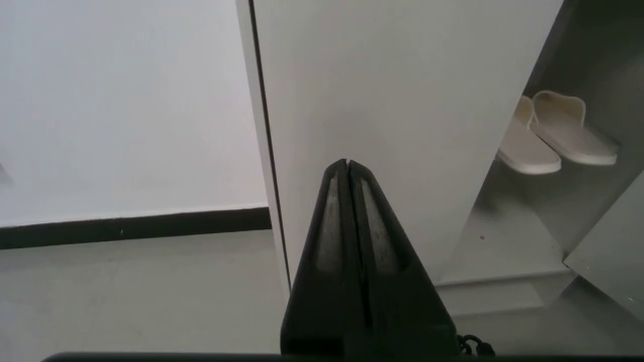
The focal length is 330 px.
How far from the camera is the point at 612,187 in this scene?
541mm

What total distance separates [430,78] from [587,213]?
0.49 metres

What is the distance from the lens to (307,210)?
1.399 ft

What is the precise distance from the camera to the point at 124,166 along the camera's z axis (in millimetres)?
733

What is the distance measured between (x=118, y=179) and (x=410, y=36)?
72.1 cm

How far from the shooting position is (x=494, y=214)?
0.73 meters

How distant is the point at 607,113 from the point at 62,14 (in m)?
0.91

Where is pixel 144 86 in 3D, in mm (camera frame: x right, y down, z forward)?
(-329, -185, 620)

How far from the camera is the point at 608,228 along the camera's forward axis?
54.6 cm

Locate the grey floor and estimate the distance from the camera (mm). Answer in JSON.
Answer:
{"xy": [132, 301], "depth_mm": 755}

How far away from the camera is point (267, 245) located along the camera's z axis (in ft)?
2.80

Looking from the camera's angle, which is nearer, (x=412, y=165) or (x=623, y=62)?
(x=412, y=165)

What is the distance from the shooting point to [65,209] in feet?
2.62

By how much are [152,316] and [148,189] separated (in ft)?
0.94

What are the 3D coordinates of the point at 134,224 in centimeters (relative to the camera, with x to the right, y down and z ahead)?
(-47.0, 10.2, 83.7)

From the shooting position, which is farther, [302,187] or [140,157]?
[140,157]

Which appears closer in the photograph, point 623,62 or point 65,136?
point 623,62

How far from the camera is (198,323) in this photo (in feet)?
2.36
